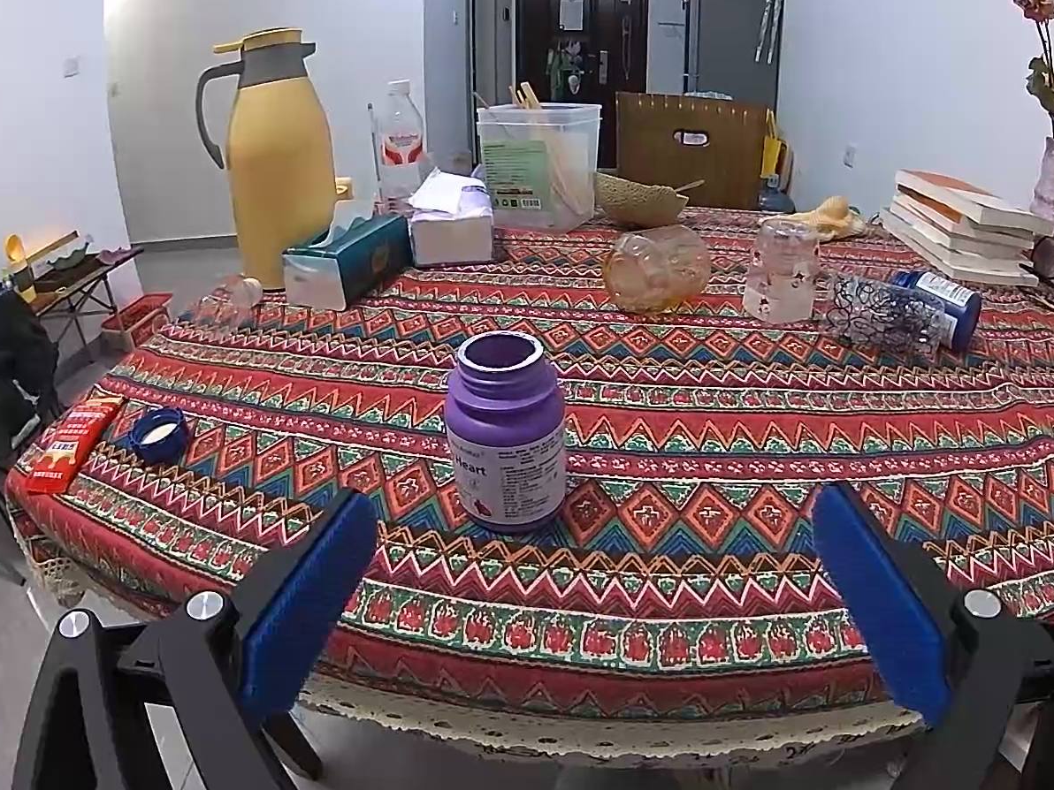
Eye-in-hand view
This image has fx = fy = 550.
- To drag the purple bottle at [506, 399] away from the yellow thermos jug, should I pull it rightward in the picture?
- Yes.
- Stitching this image onto the left end of a panorama, would the yellow thermos jug sit nearer the stitch line than the far edge?
- No.
- If the yellow thermos jug and the purple bottle at [506, 399] were lined up directly in front of the lens without changing how far each is from it, which would be at least partly hidden, the purple bottle at [506, 399] or the yellow thermos jug?
- The yellow thermos jug.
- At a constant speed, which of the yellow thermos jug or the purple bottle at [506, 399] would the camera reach sooner if heading straight for it?
- The purple bottle.
- Measuring distance in pixels from the image's bottom edge, which of the yellow thermos jug or the purple bottle at [506, 399] is farther?
- The yellow thermos jug.
